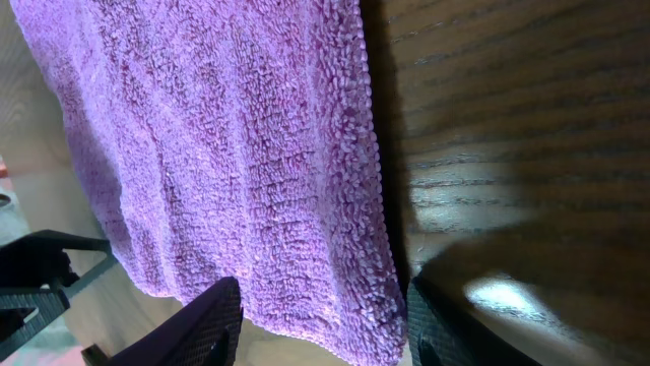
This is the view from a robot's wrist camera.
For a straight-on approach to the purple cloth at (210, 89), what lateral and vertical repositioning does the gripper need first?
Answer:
left: 1.7 inches, then up: 2.0 inches
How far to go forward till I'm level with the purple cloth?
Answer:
~2.4 inches
